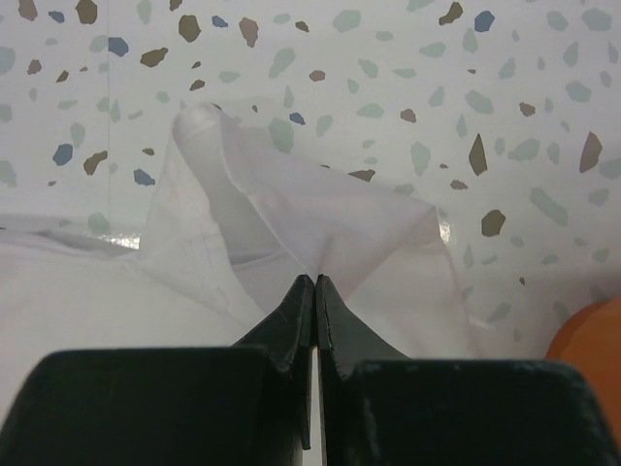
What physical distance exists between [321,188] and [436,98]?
98 mm

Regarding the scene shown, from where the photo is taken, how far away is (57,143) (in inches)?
9.91

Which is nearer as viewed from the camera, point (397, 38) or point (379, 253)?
point (379, 253)

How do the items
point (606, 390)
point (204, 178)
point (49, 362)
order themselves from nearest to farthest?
point (49, 362) < point (606, 390) < point (204, 178)

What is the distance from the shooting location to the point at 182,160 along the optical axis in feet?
0.791

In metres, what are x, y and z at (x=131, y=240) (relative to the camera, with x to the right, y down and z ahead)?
(-0.123, 0.001, 0.249)

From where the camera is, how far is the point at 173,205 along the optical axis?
0.239 m

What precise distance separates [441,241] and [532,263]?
0.062 m

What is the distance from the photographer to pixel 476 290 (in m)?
0.247

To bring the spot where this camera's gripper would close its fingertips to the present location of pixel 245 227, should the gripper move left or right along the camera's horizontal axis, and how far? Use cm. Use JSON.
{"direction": "left", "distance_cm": 4.5}

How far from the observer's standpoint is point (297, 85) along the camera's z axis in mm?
252

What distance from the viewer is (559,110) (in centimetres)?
25.1

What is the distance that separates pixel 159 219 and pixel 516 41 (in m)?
0.263

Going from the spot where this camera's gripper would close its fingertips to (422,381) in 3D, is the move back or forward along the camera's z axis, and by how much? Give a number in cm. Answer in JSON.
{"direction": "back", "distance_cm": 11.8}

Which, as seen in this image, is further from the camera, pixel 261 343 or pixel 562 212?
pixel 562 212

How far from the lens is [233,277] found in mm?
230

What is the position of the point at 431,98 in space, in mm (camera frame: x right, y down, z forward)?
(75, -93, 252)

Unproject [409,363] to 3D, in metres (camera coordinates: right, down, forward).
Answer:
(0.008, 0.011, 0.033)

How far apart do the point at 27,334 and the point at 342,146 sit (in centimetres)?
24.1

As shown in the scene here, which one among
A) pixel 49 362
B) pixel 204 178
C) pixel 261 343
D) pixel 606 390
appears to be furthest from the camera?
pixel 204 178

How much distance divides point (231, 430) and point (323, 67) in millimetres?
258

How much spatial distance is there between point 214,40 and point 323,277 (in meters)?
0.200

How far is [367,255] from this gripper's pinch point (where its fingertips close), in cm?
8.4

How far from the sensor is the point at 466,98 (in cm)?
25.2

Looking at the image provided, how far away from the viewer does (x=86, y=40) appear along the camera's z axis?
0.834 ft

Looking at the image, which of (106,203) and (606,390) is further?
(106,203)

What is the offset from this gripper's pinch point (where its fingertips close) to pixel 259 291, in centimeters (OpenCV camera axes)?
(-3.6, 1.5, 9.1)
